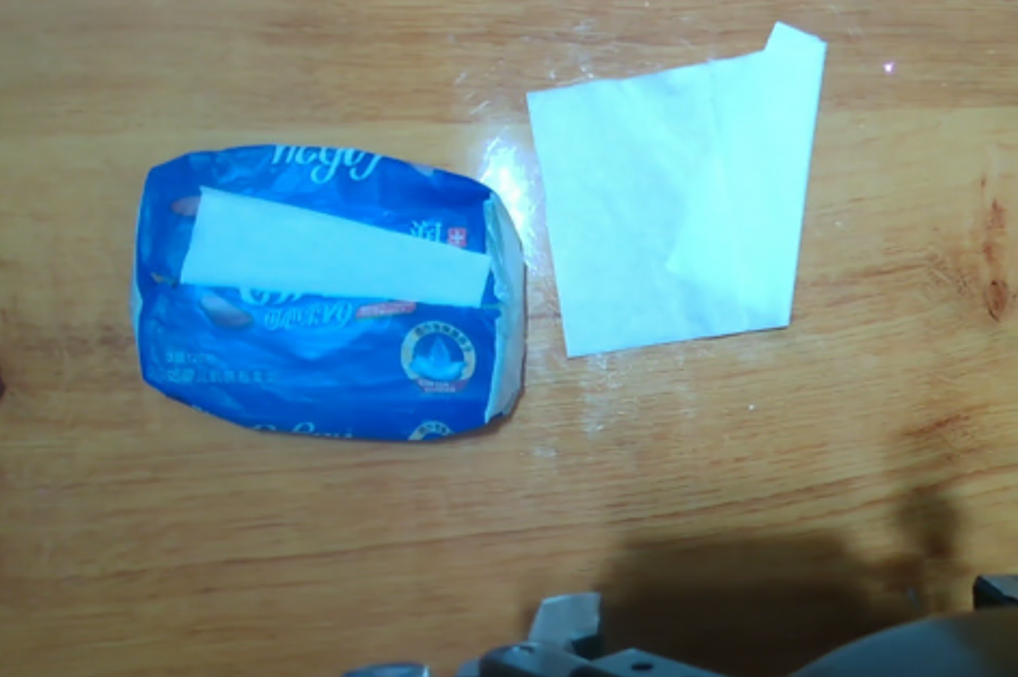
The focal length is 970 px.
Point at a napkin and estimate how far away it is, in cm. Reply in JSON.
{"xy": [678, 199], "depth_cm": 42.3}
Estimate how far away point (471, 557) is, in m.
0.430
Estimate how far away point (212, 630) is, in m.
0.432
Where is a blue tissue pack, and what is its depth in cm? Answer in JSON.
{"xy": [328, 307], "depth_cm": 38.5}
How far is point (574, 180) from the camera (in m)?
0.423
